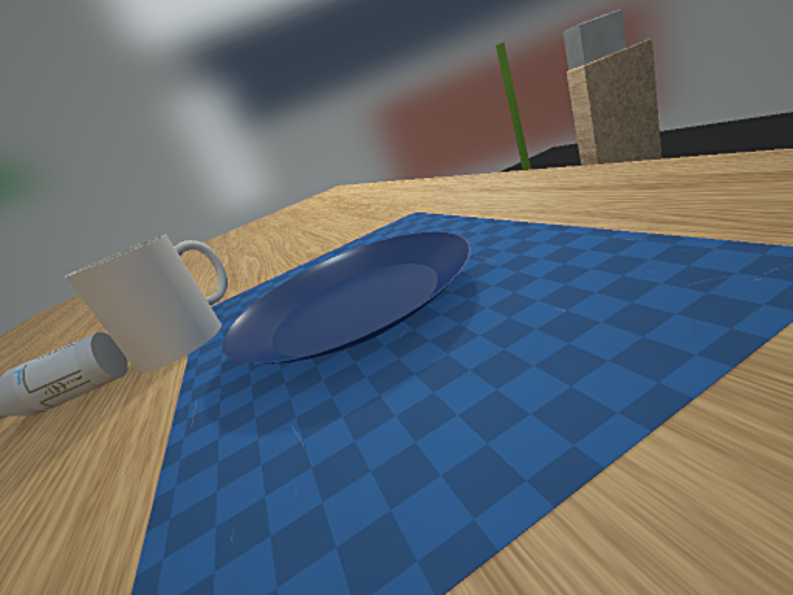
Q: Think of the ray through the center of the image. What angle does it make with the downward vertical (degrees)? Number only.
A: 68
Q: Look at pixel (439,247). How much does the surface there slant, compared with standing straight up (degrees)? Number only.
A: 59
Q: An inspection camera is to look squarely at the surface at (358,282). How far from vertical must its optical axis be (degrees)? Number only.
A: 1
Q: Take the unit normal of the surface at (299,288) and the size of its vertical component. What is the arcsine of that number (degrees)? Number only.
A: 59
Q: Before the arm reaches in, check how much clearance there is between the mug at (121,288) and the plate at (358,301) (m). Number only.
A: 0.06
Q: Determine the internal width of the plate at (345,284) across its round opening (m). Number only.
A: 0.21
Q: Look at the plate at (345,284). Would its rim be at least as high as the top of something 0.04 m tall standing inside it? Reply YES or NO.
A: NO
